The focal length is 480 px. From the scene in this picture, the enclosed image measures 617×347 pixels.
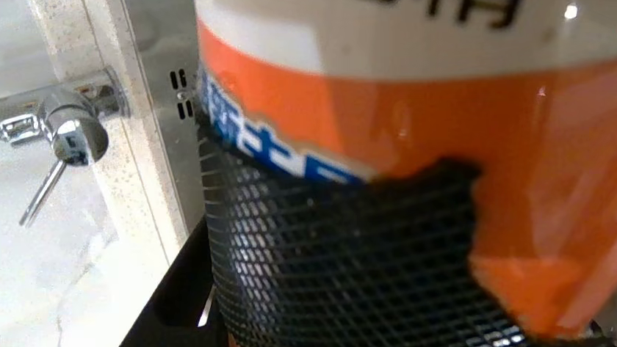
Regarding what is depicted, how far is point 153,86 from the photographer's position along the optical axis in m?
0.45

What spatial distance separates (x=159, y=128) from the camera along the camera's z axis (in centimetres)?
46.8

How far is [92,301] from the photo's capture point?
0.62 m

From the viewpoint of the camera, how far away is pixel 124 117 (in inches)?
17.72

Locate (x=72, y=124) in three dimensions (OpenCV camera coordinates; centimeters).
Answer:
(-19.4, -4.0, 39.5)

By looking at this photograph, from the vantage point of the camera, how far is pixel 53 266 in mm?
571

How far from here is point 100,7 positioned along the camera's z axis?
0.41 m

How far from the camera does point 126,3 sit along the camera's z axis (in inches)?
15.91

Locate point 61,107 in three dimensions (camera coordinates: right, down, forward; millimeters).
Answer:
(-207, -55, 403)

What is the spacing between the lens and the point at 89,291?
2.018 feet

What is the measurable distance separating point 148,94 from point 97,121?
0.06m

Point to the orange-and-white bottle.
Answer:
(571, 158)
